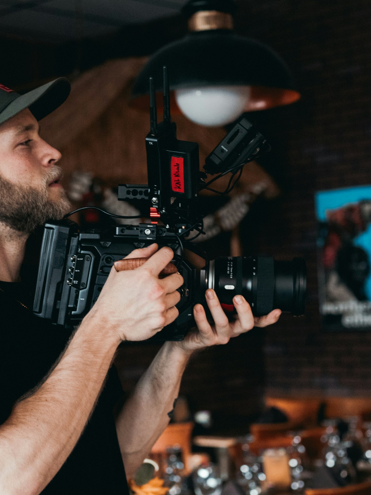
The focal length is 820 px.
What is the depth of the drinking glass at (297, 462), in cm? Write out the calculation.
Edges: (296, 433), (296, 491)
Actual size ≈ 21.4 cm
Apparent size = 491 − 433 = 58 px
Distance from the camera = focal length × actual size ÷ apparent size = 820 × 21.4 ÷ 58 = 302.6 cm
